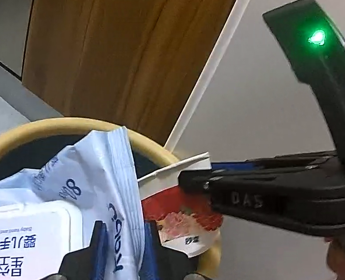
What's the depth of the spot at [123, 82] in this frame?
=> 46.7 cm from the camera.
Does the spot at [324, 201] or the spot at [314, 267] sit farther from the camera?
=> The spot at [314, 267] is further away.
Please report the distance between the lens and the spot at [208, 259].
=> 24.0 cm, roughly.
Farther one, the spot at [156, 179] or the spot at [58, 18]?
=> The more distant is the spot at [58, 18].
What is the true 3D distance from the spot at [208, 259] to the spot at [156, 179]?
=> Straight line: 9.5 cm.
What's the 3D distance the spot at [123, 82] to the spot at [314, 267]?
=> They're about 42.1 cm apart.
